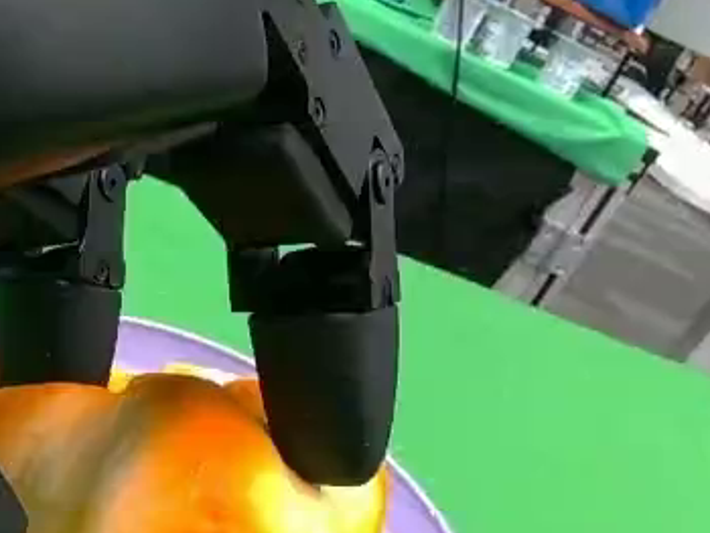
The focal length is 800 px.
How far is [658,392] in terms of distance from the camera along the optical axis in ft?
1.719

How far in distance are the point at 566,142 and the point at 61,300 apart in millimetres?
871

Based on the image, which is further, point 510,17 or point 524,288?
point 524,288

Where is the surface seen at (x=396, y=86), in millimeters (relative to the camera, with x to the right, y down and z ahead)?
(44, -200, 912)

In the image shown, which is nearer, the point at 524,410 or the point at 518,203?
the point at 524,410

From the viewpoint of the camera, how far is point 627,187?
1020 mm

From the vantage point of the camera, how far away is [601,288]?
323.3cm

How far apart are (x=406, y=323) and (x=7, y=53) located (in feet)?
1.260

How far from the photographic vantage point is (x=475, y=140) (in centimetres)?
95.3

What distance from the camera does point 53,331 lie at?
0.150 m

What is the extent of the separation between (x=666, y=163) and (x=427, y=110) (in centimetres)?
39.5

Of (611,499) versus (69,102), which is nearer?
(69,102)

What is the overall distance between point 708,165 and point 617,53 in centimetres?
42.9

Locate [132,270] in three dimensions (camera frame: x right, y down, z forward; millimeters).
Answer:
(-101, 2, 356)

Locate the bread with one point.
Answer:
(173, 521)

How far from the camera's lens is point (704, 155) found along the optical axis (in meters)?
1.457

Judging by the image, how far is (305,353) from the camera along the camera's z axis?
0.129 metres

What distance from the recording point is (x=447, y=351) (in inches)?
17.00
